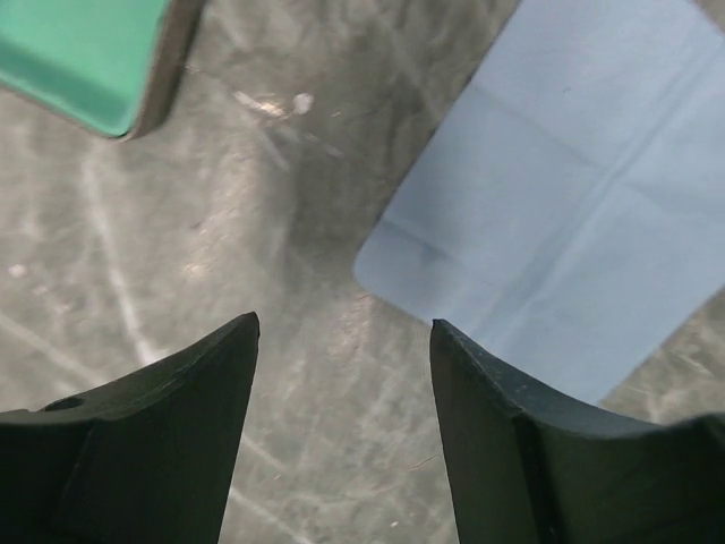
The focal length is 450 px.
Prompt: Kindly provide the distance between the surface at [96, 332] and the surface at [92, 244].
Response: Approximately 39 mm.

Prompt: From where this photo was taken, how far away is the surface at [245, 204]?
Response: Approximately 162 mm.

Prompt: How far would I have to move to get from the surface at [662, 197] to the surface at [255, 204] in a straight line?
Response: Approximately 152 mm.

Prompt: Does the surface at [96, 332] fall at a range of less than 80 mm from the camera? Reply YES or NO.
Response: NO.

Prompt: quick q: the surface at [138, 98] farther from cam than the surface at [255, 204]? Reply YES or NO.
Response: NO.

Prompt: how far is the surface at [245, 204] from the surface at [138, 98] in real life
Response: Approximately 48 mm.

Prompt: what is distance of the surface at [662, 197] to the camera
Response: Approximately 165 mm.

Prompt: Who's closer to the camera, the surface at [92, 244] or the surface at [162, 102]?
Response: The surface at [162, 102].

